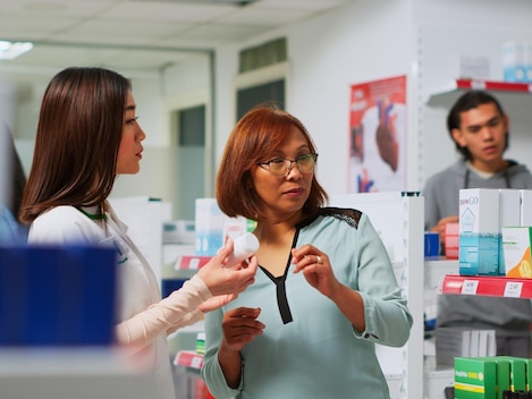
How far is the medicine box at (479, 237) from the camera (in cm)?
295.5
